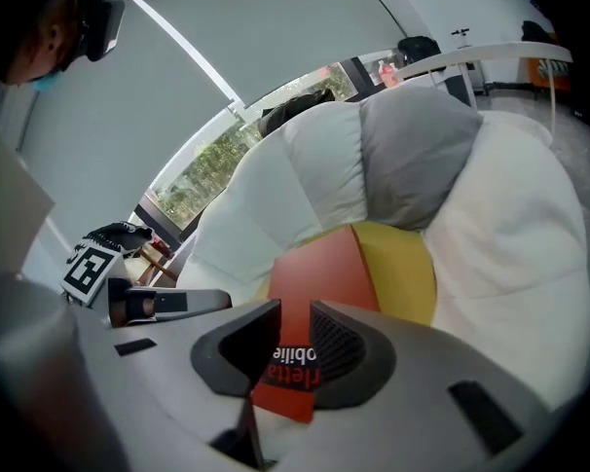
How far are the book at x=324, y=268 and the surface at x=388, y=283 from each other in centimeters? Return JSON. Answer: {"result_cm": 9.7}
Work out how far the book at x=324, y=268 is from the camera's viewpoint. I need it in centimeters. Return JSON. Answer: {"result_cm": 21.2}
hey which is further back, the surface at x=336, y=178 or the surface at x=225, y=130
Return JSON. Answer: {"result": "surface at x=225, y=130"}
